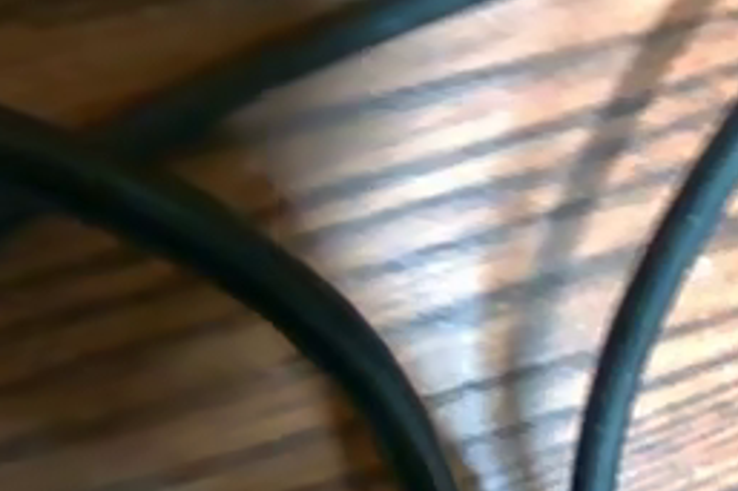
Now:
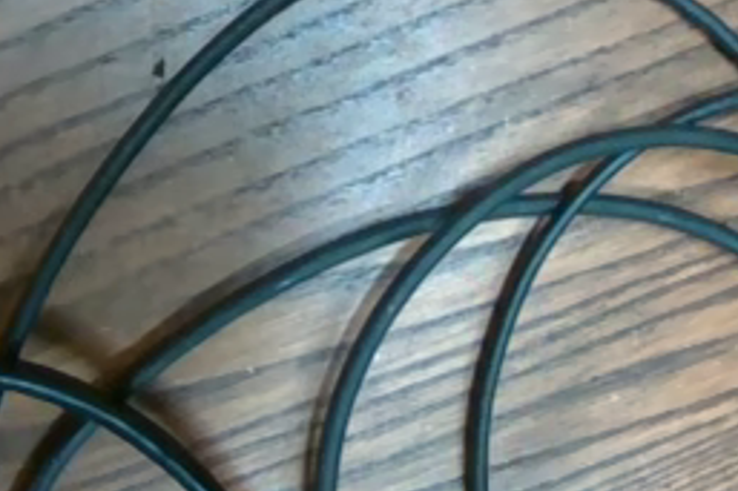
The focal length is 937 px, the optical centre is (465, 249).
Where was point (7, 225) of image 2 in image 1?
out of view
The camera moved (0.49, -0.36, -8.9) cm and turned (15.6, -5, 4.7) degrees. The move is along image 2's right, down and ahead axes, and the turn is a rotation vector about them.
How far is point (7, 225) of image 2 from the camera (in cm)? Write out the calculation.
Match in image 1: out of view, so can't triangulate
Depth by eye ≈ 14.7 cm
